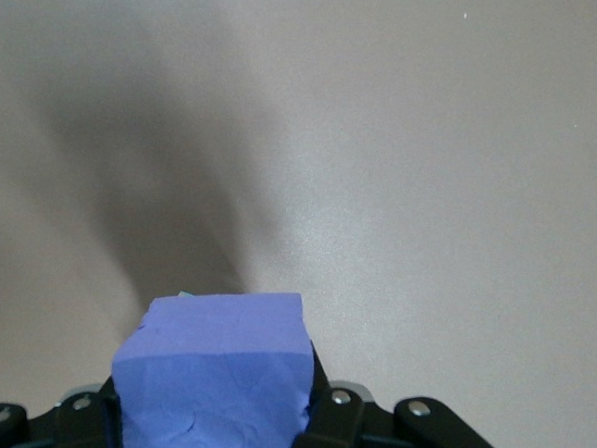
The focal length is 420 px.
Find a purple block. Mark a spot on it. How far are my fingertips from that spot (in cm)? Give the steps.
Where the fingertips would meet: at (223, 356), depth ≈ 16.4 cm
Purple block: at (213, 374), depth ≈ 12.3 cm
Ahead = object depth - fingertip depth = 12.3 - 16.4 = -4.1 cm
Right of the fingertips ≈ 0.0 cm
Down from the fingertips ≈ -0.9 cm
Straight-line distance = √(ahead² + right² + down²) = √((-4.1)² + 0.0² + (-0.9)²) = 4.2 cm
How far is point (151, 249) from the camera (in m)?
0.255
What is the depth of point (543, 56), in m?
0.249
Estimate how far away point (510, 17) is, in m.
0.246
